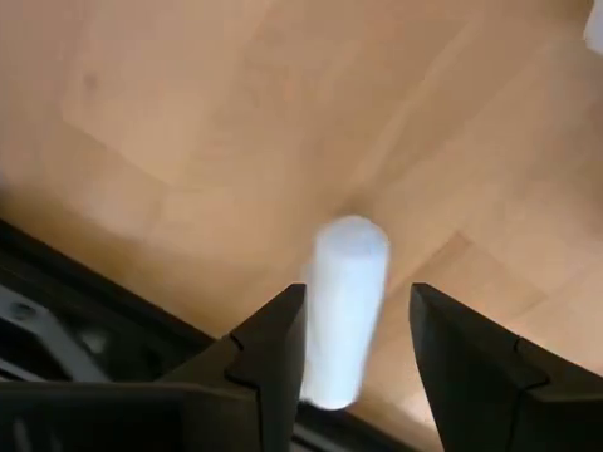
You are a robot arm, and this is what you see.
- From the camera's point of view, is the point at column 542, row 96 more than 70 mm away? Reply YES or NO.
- YES
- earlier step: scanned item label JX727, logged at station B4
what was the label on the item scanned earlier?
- JX727
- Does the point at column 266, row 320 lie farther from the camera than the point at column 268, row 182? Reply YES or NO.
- NO
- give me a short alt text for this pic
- black gripper over a white cylinder on a wooden surface
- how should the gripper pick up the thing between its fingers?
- gently, squeezing from both sides
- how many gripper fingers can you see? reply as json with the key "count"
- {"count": 2}
